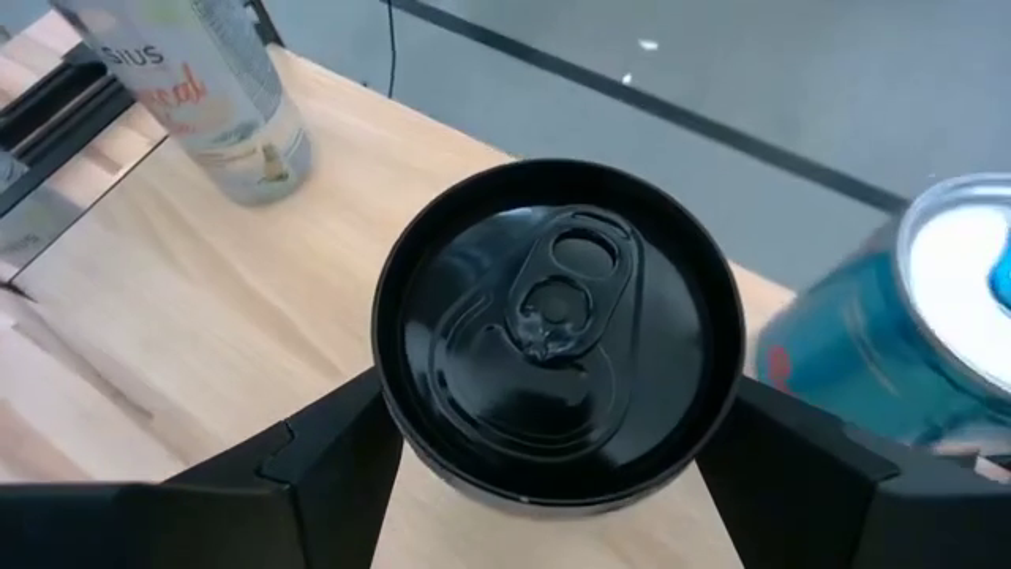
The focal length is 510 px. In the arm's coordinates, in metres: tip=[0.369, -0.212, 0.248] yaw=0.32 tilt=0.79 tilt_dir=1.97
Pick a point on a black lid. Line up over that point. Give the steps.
Black lid: at (556, 323)
Going straight down, the gripper lands at: (550, 374)
Offset right in the image ≈ 0.001 m
Offset up in the image ≈ 0.002 m
Image right, in the arm's axes = (cos(yaw), sin(yaw)) = (cos(0.32), sin(0.32)) = (0.949, 0.315)
Image up, in the arm's axes = (-sin(yaw), cos(yaw)) = (-0.315, 0.949)
Move = offset right × image right + offset up × image up = 0.001 × (0.949, 0.315) + 0.002 × (-0.315, 0.949) = (0.000, 0.002) m
Goal = tip + move = (0.369, -0.212) + (0.000, 0.002) = (0.369, -0.210) m
Distance to move = √(0.000² + 0.002²) = 0.002 m
Already lined up (within 0.02 m)? 0.002 < 0.02, so yes
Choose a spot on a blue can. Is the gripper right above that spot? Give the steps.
Blue can: at (926, 308)
Going straight down, the gripper lands at: (550, 374)
Offset right in the image ≈ 0.075 m
Offset up in the image ≈ 0.010 m
Image right, in the arm's axes = (cos(yaw), sin(yaw)) = (cos(0.32), sin(0.32)) = (0.949, 0.315)
Image up, in the arm's axes = (-sin(yaw), cos(yaw)) = (-0.315, 0.949)
Move = offset right × image right + offset up × image up = 0.075 × (0.949, 0.315) + 0.010 × (-0.315, 0.949) = (0.068, 0.033) m
Goal = tip + move = (0.369, -0.212) + (0.068, 0.033) = (0.437, -0.179) m
Distance to move = √(0.068² + 0.033²) = 0.076 m
Lined up (within 0.02 m)? 0.076 ≥ 0.02, so no
